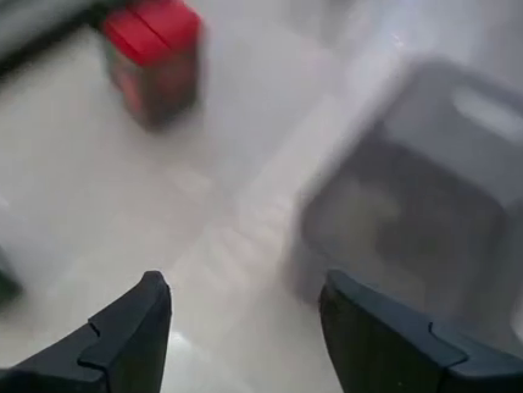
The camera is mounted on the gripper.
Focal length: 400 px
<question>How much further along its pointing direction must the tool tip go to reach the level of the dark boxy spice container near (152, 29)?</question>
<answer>approx. 0.224 metres</answer>
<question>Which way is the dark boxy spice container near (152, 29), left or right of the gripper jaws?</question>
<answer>left</answer>
